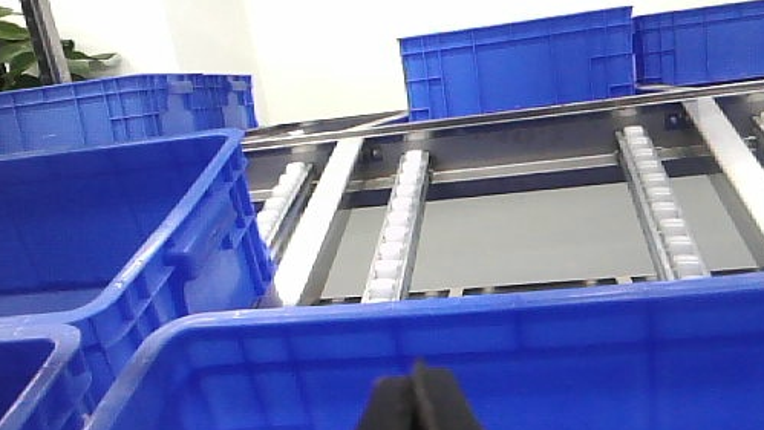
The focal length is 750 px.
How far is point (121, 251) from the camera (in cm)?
82.8
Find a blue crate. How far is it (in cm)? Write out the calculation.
Position in the image: (565, 58)
Endpoints: (406, 82), (629, 50)
Size in pixels = sqrt((629 - 406)^2 + (82 - 50)^2) = 225 px
Physical size: about 41.9 cm
Depth = focal length * physical size / size in pixels = 750 * 41.9 / 225 = 139.7 cm
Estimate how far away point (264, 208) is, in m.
0.993
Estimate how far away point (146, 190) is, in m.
0.789
